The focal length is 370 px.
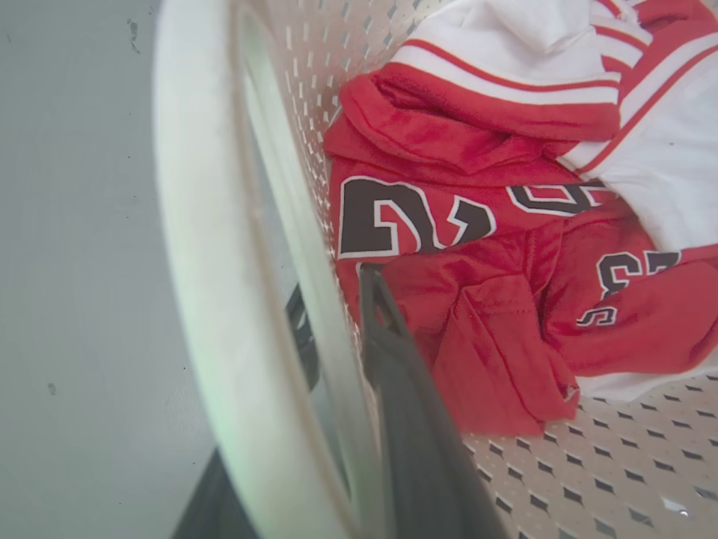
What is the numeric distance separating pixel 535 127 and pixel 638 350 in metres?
0.119

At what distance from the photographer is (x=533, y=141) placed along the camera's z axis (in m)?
0.178

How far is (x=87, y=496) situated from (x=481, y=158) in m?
0.329

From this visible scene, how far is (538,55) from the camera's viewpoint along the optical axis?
0.169 m

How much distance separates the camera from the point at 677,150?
0.552 ft

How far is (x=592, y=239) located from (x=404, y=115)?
0.115 meters

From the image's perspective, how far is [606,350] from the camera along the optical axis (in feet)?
0.594

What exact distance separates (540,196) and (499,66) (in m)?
0.067

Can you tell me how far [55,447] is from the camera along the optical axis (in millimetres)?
239

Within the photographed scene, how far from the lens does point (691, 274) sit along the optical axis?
172mm

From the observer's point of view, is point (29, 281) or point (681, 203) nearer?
point (681, 203)

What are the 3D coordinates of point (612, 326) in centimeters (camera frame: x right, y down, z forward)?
(12.3, 2.8, 18.0)

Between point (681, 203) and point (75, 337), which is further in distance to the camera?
point (75, 337)

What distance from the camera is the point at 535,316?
0.184m

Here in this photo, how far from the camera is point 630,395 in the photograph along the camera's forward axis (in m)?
0.185

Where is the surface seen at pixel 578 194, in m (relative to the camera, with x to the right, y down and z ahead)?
(0.112, -0.039, 0.188)

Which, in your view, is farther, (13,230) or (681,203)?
(13,230)
